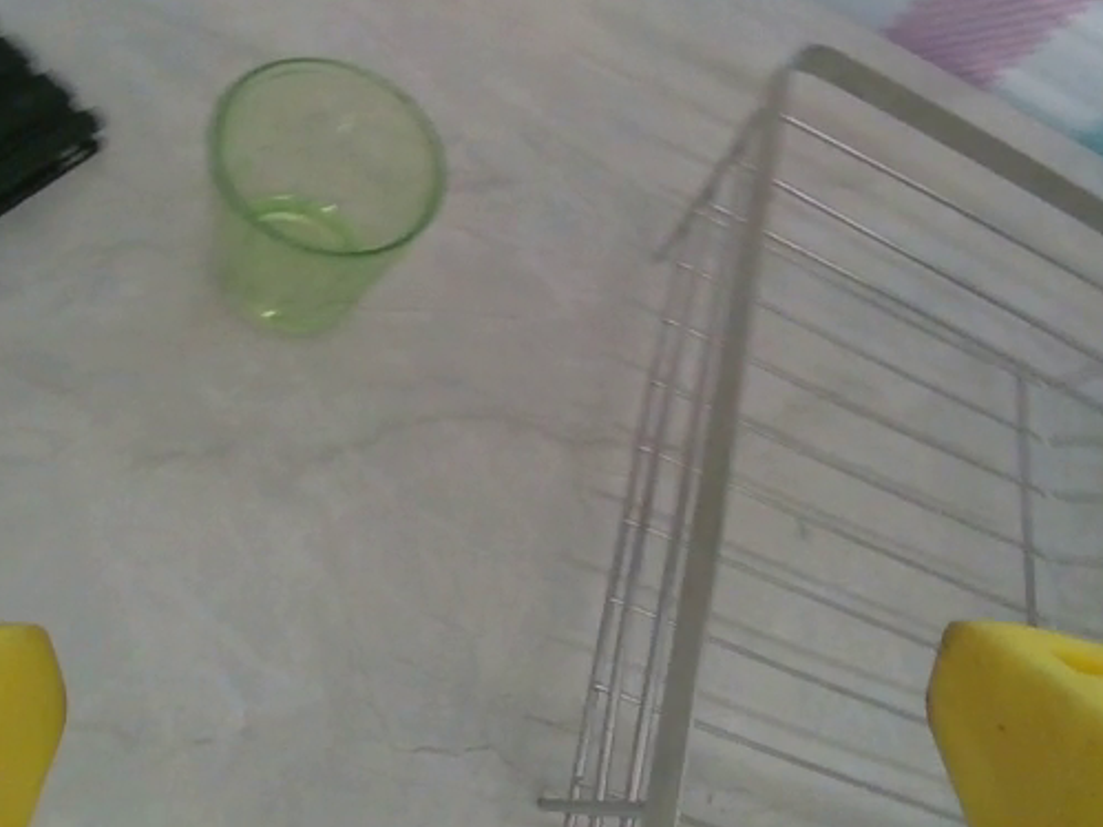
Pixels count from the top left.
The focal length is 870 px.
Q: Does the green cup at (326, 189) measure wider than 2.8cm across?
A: yep
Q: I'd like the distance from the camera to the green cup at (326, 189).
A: 34.7cm
